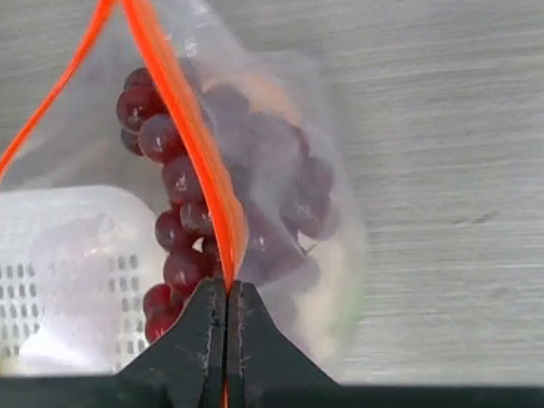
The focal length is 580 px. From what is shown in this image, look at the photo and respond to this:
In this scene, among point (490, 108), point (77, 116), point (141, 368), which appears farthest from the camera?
point (77, 116)

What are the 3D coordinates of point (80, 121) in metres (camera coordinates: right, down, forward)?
(-0.140, -0.060, 0.418)

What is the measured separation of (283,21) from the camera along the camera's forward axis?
0.413 meters

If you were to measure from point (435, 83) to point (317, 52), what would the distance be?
0.272 feet

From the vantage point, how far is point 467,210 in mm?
395

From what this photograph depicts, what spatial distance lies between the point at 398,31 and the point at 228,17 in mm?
120

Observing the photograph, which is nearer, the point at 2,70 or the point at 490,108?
the point at 490,108

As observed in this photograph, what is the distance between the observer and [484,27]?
15.45 inches

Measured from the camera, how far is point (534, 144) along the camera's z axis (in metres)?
0.388

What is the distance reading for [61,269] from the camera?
1.419ft

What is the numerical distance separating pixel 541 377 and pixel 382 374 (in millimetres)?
104

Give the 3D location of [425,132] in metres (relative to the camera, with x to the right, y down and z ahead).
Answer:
(0.103, -0.048, 0.399)

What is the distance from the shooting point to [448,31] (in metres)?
0.396

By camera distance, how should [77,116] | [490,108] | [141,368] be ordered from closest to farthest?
1. [141,368]
2. [490,108]
3. [77,116]

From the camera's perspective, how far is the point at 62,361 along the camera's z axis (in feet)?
1.414

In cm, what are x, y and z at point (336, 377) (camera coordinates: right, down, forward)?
(4.5, 12.3, 40.9)

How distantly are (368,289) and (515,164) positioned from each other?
0.416 feet

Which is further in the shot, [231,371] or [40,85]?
[40,85]

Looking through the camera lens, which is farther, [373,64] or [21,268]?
[21,268]

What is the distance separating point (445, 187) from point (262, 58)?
155 mm

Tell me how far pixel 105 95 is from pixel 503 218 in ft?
0.947

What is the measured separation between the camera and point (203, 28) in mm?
415

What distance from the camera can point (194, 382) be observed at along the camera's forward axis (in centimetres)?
7.9
